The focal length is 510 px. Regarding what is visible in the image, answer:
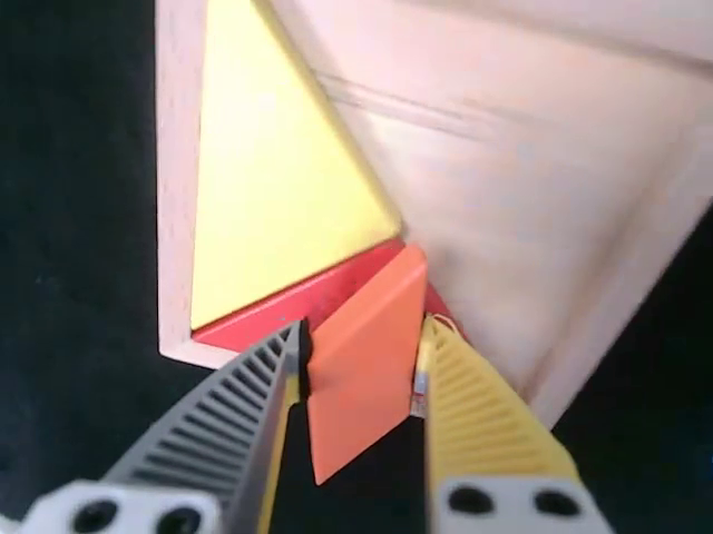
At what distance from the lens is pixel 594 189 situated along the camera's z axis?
0.378 feet

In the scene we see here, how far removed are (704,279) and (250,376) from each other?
11.0cm

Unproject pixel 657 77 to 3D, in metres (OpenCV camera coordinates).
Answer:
(0.062, -0.037, 0.101)

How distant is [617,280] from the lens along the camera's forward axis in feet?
0.415

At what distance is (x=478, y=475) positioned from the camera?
0.265 feet

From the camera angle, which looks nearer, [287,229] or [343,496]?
[287,229]

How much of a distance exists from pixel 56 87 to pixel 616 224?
0.135 meters

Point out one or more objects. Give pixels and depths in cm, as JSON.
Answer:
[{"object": "yellow triangle", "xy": [273, 210], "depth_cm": 12.5}]

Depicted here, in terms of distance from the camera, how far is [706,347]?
0.135m

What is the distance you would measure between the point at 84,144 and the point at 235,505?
96mm

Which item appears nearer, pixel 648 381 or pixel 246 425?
pixel 246 425

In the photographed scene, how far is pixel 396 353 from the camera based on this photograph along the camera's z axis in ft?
0.405

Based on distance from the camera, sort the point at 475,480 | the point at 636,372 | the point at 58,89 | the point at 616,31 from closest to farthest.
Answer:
the point at 475,480 < the point at 616,31 < the point at 58,89 < the point at 636,372

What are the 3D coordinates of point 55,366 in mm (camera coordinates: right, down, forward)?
(-98, 36, 173)

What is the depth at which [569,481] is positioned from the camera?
0.077 meters

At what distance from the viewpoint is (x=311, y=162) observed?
0.117 m

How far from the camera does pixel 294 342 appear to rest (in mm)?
117
